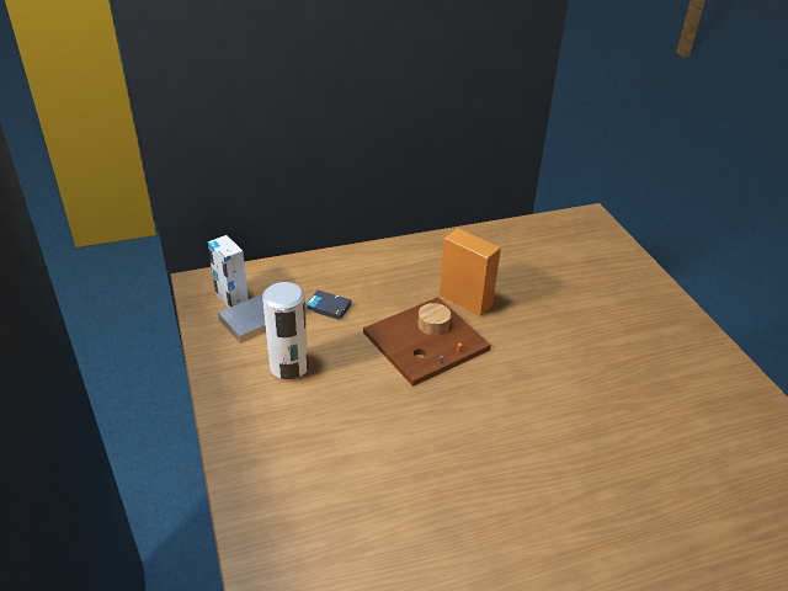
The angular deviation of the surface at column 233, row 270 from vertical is 0°.
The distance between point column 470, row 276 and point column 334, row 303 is 208 millimeters.
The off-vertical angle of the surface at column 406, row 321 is 90°.
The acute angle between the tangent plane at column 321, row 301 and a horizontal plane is 0°.
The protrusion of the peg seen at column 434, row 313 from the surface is 22 millimeters.
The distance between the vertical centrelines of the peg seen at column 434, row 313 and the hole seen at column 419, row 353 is 65 millimeters.
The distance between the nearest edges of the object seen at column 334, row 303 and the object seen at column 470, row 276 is 138 millimeters.
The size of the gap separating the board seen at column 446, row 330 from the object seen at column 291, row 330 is 98 millimeters.
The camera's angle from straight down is 51°.
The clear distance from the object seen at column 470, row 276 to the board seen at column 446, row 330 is 14 millimeters.
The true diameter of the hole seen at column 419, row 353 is 18 millimeters.
